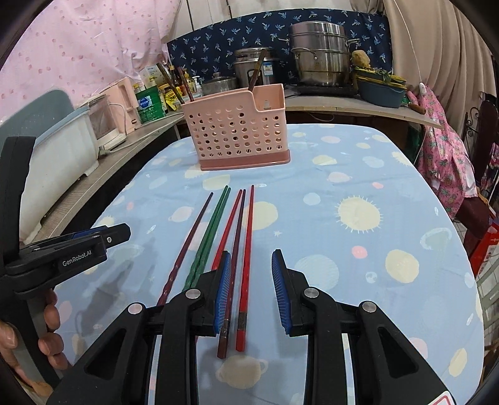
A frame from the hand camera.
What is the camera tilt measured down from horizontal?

39 degrees

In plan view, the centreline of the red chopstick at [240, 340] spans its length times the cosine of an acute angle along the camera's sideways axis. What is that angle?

83 degrees

